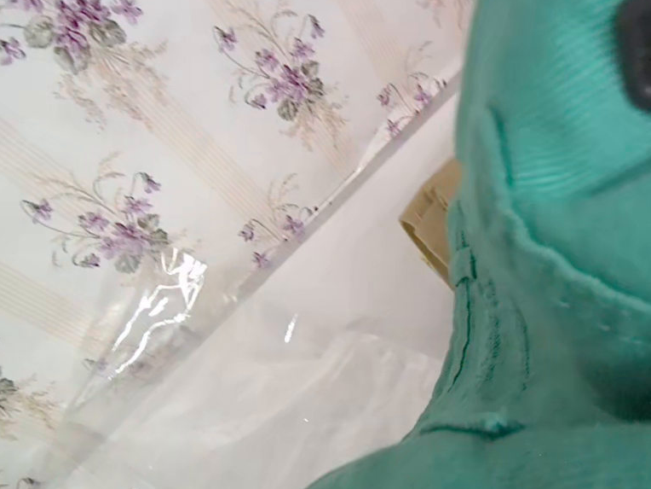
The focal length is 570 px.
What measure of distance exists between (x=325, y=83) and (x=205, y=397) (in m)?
0.352

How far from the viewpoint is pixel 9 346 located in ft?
2.179

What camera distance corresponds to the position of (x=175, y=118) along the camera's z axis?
0.637 meters

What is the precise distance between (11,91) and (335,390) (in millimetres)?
352

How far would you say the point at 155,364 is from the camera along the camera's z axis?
745 mm

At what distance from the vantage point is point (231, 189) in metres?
0.695

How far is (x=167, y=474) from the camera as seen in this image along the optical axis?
66.1 cm

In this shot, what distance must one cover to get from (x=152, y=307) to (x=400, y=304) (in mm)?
276

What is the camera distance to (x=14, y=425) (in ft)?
2.303

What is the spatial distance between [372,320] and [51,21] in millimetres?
350

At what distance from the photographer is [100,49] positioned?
1.923 ft

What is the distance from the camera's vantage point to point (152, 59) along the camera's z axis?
60.7 cm

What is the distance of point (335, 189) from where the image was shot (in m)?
0.760

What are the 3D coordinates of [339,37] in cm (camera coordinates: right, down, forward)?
(2.4, -20.6, 67.2)

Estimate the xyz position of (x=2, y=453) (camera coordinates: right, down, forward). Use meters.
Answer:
(-0.323, 0.212, 0.710)

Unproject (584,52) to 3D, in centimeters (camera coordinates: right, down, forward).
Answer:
(3.6, -2.5, 7.6)
